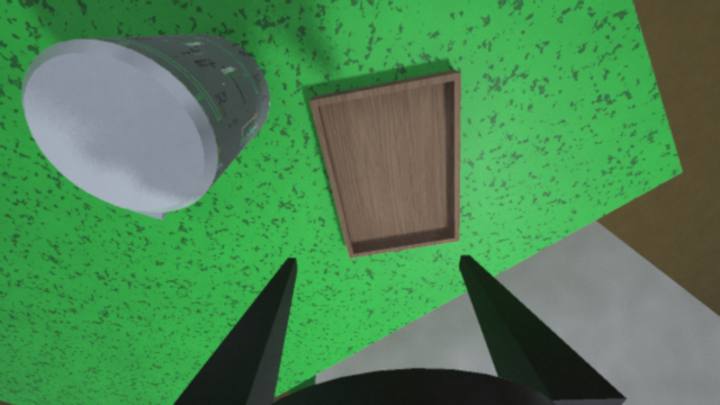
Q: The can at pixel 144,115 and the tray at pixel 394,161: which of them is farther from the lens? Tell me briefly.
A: The tray, by depth.
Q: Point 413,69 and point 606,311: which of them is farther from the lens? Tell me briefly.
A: Point 606,311, by depth.
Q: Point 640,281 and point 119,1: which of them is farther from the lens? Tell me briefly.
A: Point 640,281, by depth.
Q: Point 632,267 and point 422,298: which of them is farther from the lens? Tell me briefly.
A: Point 632,267, by depth.
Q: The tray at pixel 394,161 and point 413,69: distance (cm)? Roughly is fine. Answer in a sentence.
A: It comes to 7 cm.
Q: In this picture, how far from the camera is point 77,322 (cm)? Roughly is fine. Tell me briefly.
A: Somewhere near 34 cm.
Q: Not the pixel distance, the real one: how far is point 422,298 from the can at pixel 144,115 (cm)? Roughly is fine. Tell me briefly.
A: Just about 31 cm.
